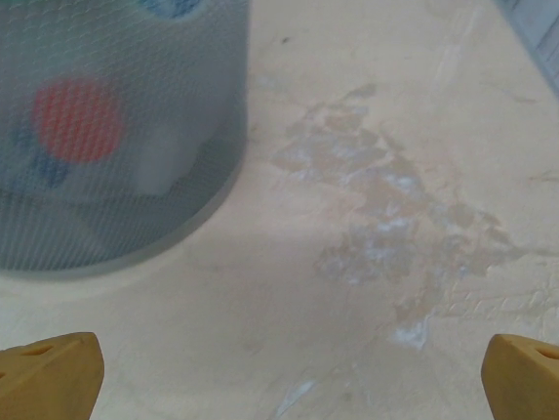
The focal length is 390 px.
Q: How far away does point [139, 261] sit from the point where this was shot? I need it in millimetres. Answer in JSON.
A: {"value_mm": 222}
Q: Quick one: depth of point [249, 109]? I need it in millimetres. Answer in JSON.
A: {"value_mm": 291}
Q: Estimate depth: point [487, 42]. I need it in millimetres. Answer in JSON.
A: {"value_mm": 348}
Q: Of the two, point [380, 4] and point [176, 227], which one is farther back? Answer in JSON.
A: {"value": "point [380, 4]"}
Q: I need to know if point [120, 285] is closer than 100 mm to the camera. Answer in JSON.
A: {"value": false}
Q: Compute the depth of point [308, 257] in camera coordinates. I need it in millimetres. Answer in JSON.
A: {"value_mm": 230}
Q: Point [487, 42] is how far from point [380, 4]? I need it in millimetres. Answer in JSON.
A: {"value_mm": 106}
